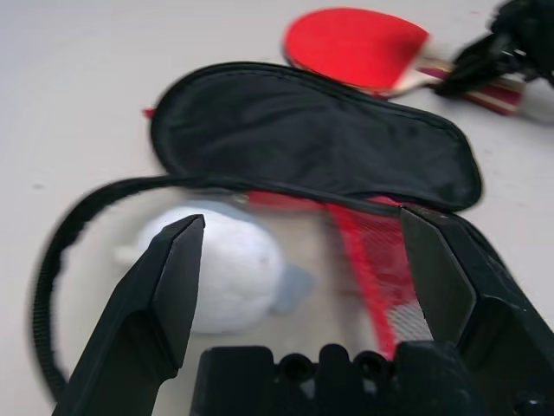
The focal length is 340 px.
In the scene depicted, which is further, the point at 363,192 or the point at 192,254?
the point at 363,192

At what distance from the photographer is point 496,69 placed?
1.032 feet

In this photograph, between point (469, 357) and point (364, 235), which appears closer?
point (469, 357)

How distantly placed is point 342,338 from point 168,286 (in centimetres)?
15.0

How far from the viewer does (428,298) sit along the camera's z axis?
0.10 meters

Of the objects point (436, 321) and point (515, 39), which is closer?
point (436, 321)

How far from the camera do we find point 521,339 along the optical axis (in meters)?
0.07

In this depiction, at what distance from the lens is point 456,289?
82 millimetres

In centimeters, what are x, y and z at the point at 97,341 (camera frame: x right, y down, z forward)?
(-3.6, 2.6, 6.8)

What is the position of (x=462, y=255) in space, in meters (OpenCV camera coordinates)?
(0.047, 0.011, 0.086)

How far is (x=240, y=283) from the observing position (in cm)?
17.9

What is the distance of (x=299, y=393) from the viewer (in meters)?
0.06

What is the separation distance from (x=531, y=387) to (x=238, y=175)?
225 millimetres

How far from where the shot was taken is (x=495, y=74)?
0.32m

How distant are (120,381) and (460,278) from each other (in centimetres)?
7.8

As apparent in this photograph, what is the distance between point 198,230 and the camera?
12.1 centimetres

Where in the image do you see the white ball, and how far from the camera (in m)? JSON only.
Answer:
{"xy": [229, 273], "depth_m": 0.177}

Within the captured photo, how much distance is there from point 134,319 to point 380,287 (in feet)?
0.55
